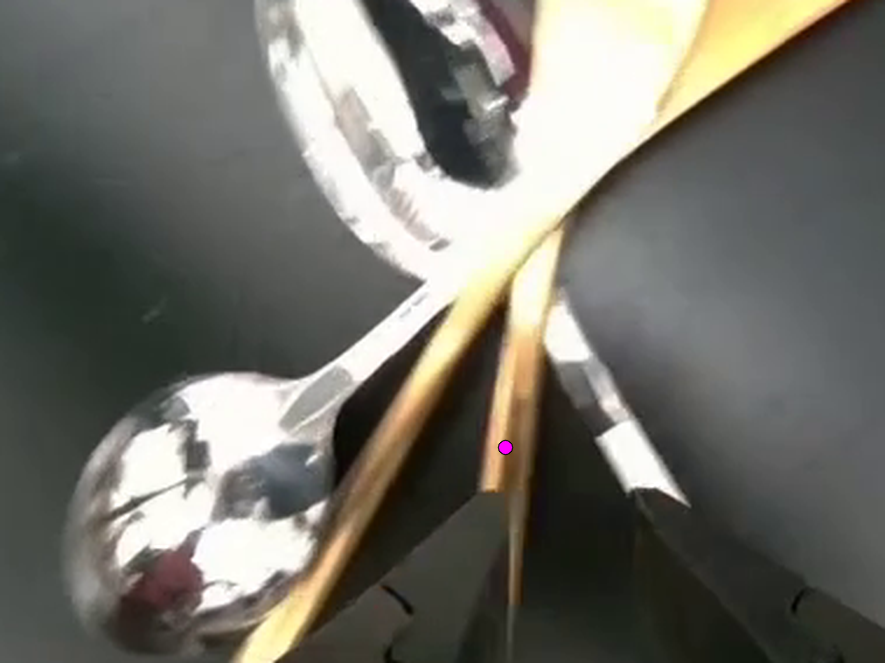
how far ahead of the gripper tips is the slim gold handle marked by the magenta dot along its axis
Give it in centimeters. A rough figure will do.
2cm
